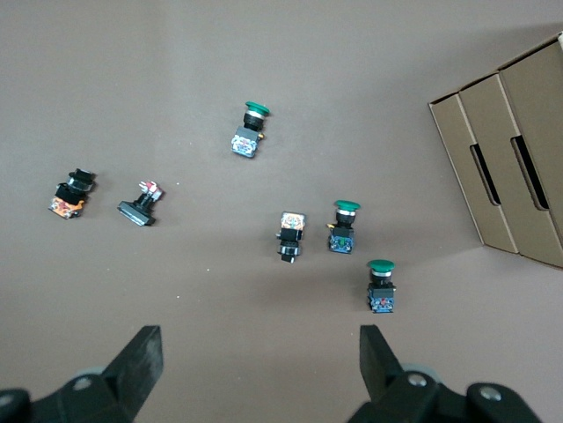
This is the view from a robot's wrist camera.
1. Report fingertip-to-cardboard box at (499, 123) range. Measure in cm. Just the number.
37.5
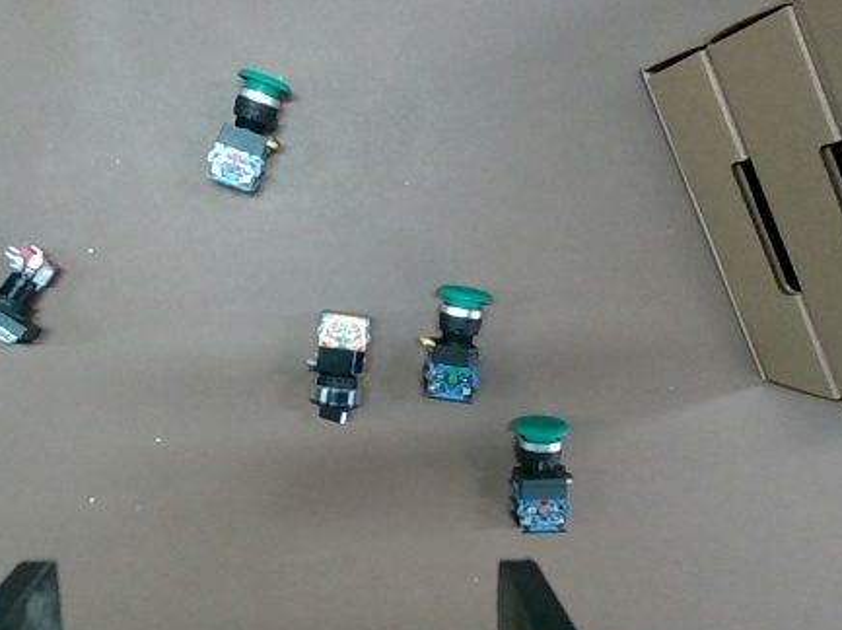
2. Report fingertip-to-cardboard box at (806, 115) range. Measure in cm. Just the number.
36.9
